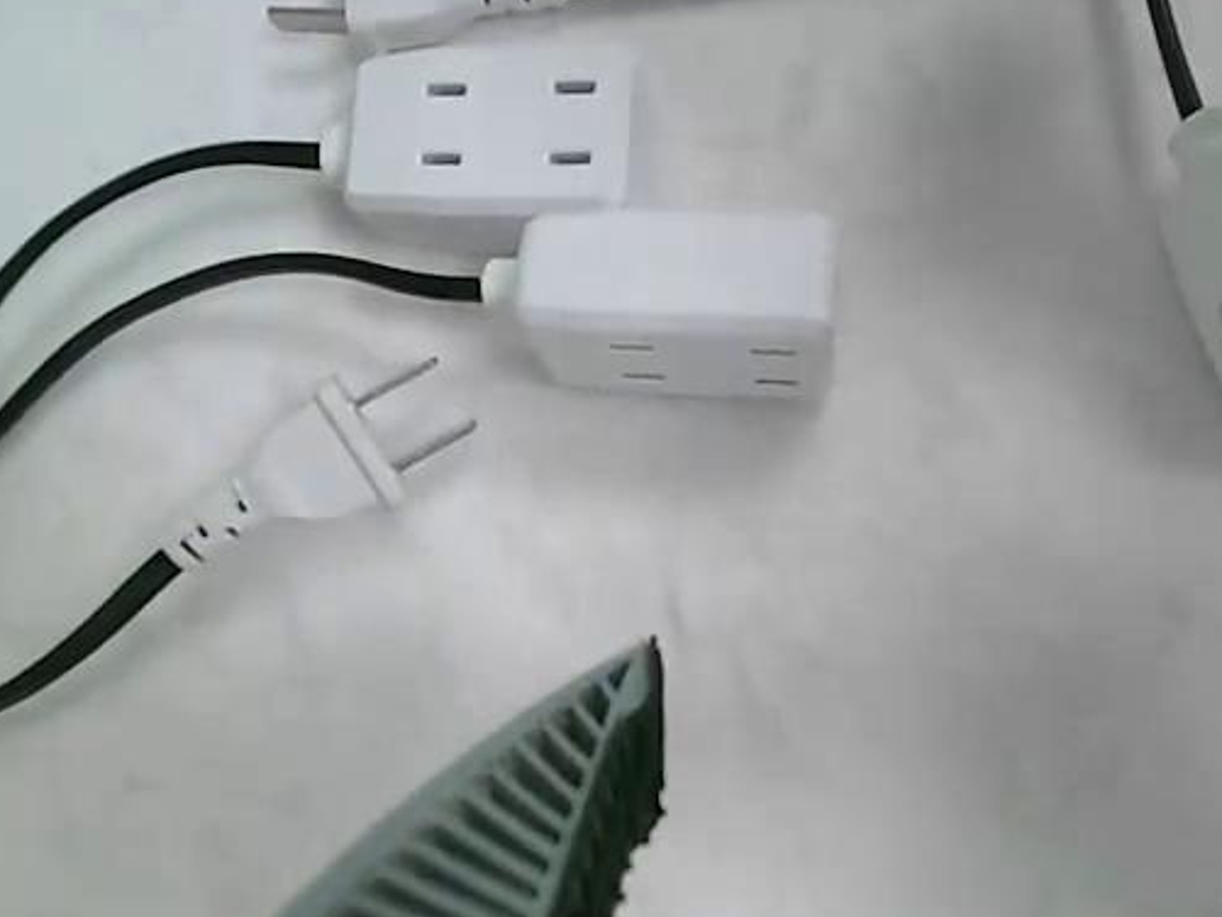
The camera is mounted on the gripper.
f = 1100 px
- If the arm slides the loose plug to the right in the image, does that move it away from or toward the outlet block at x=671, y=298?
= toward
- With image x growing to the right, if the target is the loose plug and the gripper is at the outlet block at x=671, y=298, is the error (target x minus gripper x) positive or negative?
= negative
